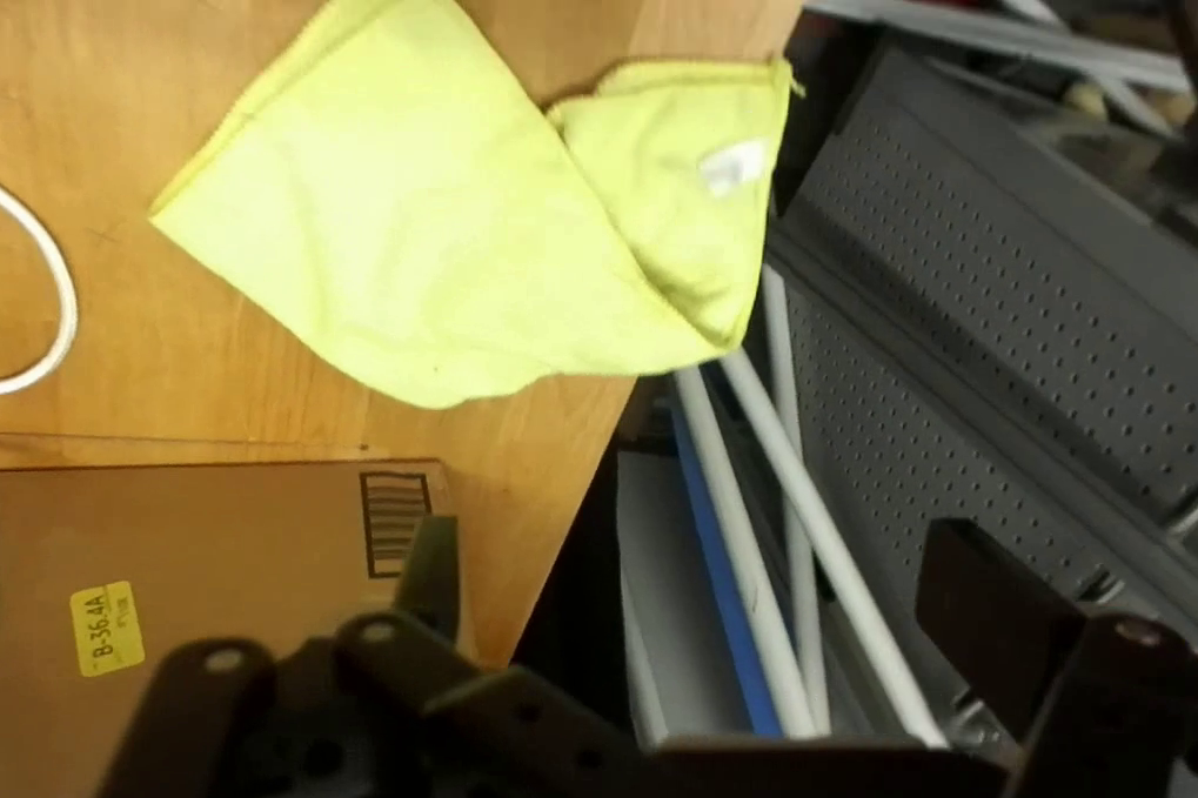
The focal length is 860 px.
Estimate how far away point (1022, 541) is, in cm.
88.1
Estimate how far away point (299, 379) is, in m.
0.458
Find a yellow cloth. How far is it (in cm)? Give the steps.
Position in the image: (476, 250)
Edges: (196, 157), (758, 264)
Size in the image = √((758 - 196)² + (264 - 157)²) = 572 px
Actual size ≈ 25.7 cm
Distance = focal length × actual size / size in the image = 860 × 25.7 / 572 = 38.6 cm
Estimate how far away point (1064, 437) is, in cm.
87.5
